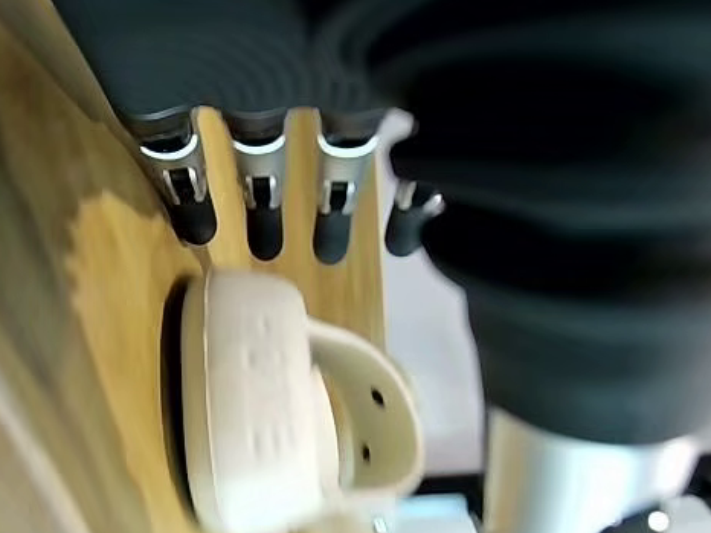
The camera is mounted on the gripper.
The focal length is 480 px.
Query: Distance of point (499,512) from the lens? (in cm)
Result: ~12.5 centimeters.
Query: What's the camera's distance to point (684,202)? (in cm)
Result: ~5.5 centimeters.
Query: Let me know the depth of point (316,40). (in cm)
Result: ~6.5 centimeters.
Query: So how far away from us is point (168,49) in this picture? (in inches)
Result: ~2.7 inches.
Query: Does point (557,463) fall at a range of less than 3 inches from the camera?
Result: No.
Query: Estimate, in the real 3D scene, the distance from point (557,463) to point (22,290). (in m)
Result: ~0.113 meters.
